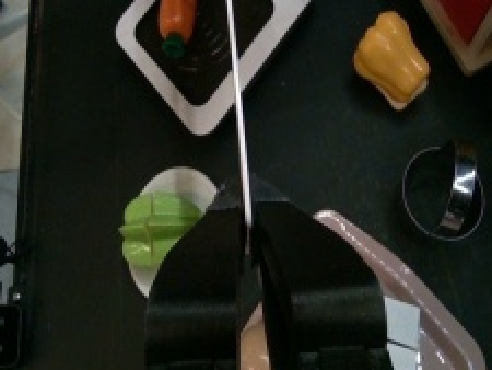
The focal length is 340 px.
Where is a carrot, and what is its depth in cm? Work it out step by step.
Location: (182, 1)
Endpoints: (160, 8), (195, 8)
Apparent size = 195 − 160 = 35 px
True size ≈ 4.1 cm
Distance = focal length × true size ÷ apparent size = 340 × 4.1 ÷ 35 = 39.8 cm
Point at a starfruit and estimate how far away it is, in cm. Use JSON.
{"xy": [167, 230], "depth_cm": 31.4}
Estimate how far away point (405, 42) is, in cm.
32.7
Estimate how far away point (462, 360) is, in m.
0.264
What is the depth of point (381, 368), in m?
0.069
